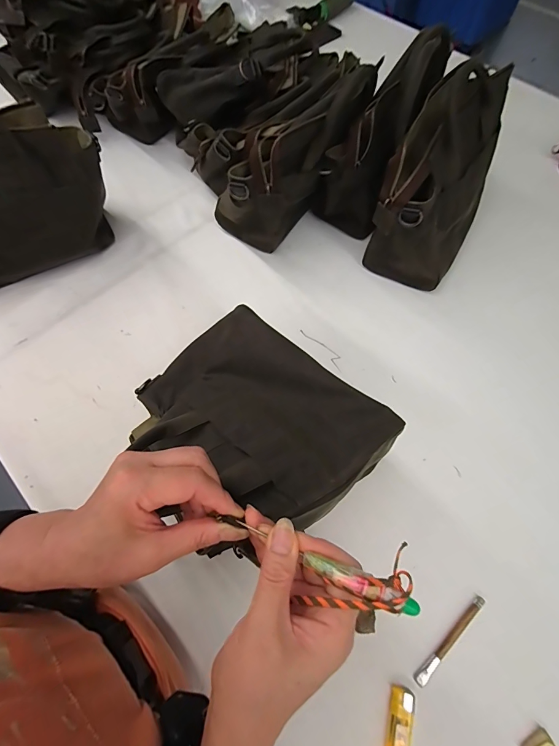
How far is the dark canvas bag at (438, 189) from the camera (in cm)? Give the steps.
Edge pixels: (473, 58), (406, 286)
True span parallel to the image plane ≈ 34.8 cm
Apparent span = √((473 - 406)² + (286 - 58)²) = 238 px
Focal length ≈ 350 px
Depth = focal length × true span / apparent span = 350 × 34.8 / 238 = 51.2 cm
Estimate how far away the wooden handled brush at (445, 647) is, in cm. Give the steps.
Edge pixels: (480, 596), (416, 684)
True span parallel to the image plane ≈ 11.7 cm
Apparent span = √((480 - 416)² + (684 - 596)²) = 109 px
Depth = focal length × true span / apparent span = 350 × 11.7 / 109 = 37.6 cm
